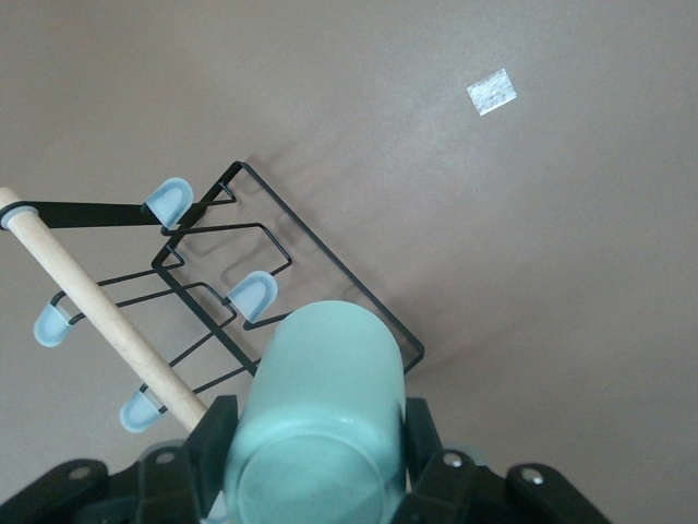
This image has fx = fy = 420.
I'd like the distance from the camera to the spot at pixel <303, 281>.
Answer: That's 36.8 cm.
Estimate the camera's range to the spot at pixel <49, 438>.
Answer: 45.5 cm or so.
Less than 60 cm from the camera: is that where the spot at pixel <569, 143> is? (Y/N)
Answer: Y
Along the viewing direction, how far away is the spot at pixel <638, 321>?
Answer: The camera is 31.4 cm from the spot at pixel <638, 321>.
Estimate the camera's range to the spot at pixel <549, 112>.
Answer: The camera is 31.0 cm from the spot at pixel <549, 112>.
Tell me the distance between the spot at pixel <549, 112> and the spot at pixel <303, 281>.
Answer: ~23.4 cm
